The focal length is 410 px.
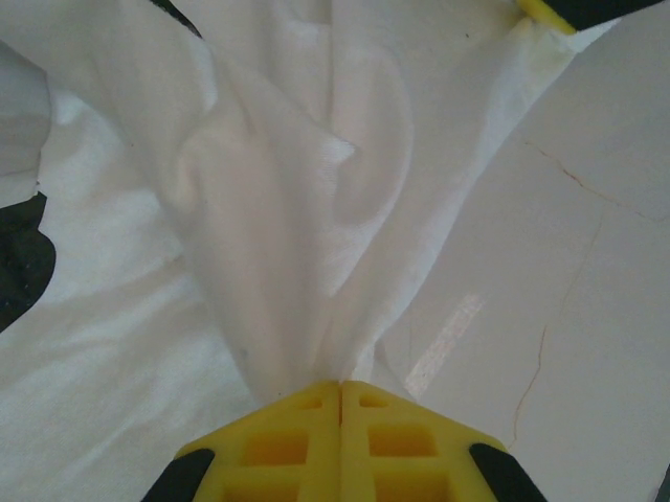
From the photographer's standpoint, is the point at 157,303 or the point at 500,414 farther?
the point at 500,414

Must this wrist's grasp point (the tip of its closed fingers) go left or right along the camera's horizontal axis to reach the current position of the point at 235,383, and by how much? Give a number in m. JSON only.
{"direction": "left", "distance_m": 0.035}

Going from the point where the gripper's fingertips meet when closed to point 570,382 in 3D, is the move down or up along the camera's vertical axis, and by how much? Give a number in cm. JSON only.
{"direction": "down", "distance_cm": 2.2}

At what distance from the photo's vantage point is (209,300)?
0.425 ft

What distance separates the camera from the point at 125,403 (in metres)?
0.125

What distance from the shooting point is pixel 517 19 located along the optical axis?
0.203m

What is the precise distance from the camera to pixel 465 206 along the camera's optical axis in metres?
0.176

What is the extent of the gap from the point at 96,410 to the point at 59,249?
5.1 centimetres

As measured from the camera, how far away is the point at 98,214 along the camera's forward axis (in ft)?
0.432

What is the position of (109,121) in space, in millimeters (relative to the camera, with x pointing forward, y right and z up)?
(137, -76, 43)

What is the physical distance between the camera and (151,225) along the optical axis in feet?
0.446

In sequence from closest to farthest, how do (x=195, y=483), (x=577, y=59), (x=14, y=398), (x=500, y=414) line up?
(x=195, y=483) → (x=14, y=398) → (x=500, y=414) → (x=577, y=59)

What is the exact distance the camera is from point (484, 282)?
172 mm

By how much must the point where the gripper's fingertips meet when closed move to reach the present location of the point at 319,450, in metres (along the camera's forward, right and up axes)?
(-0.030, -0.004, 0.004)

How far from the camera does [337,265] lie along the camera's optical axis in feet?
0.432

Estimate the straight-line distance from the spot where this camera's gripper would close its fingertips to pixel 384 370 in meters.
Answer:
0.062

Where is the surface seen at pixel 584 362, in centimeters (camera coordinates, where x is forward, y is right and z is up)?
(18.0, 11.0, -4.9)

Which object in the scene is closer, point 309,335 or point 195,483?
point 195,483

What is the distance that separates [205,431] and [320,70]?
0.448ft

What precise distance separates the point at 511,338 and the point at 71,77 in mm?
189

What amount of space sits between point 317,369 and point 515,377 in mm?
94

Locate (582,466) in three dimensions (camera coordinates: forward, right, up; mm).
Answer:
(170, 103, -90)

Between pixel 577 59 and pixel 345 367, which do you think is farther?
pixel 577 59

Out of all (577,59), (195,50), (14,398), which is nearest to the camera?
(14,398)

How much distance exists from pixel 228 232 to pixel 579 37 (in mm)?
194

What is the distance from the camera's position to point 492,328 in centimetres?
16.9

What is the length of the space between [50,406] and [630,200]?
26.0cm
